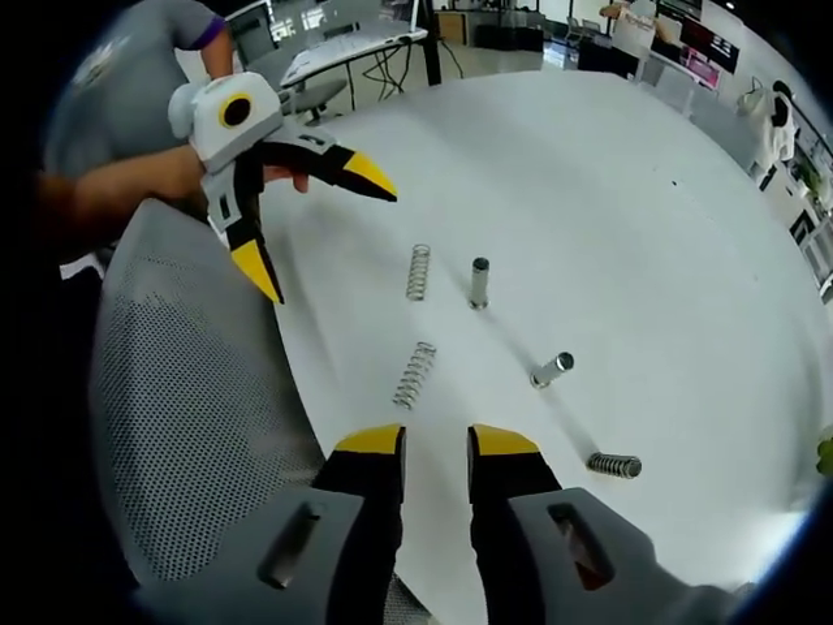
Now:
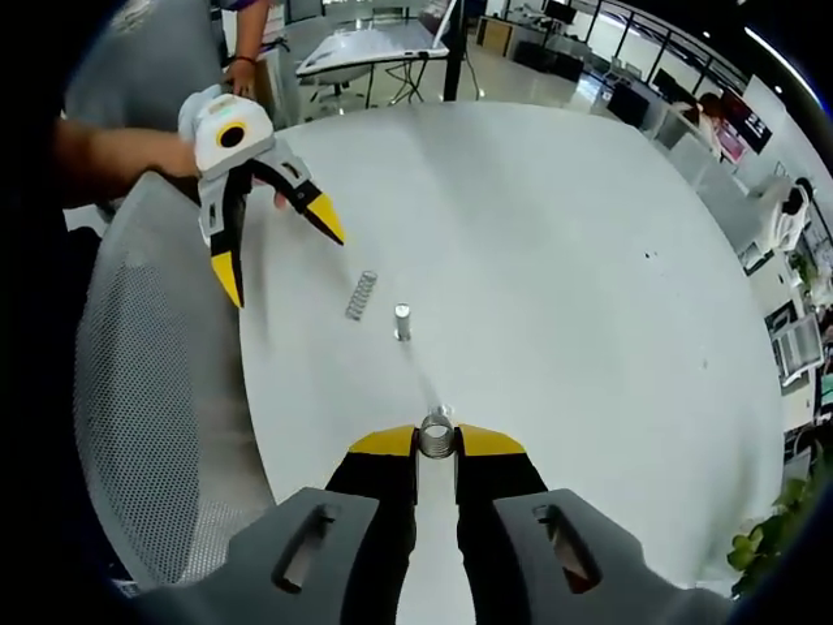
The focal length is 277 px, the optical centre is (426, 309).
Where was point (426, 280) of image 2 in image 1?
[481, 241]
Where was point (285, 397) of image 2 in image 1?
[355, 405]
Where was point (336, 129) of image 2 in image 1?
[335, 131]
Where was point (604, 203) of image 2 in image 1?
[618, 142]
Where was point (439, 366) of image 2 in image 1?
[524, 325]
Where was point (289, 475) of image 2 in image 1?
hidden
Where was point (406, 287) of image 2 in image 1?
[463, 252]
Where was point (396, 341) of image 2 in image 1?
[471, 310]
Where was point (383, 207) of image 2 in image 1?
[411, 184]
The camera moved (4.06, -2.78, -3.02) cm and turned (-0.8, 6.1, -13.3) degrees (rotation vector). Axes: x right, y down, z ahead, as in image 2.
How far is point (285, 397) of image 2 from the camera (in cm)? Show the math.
Match in image 1: (355, 405)
Lens distortion: too large to triangulate
Depth by eye ≈ 23.1 cm
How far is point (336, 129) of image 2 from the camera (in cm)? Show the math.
Match in image 1: (335, 131)
Lens distortion: too large to triangulate
Depth by eye ≈ 42.8 cm
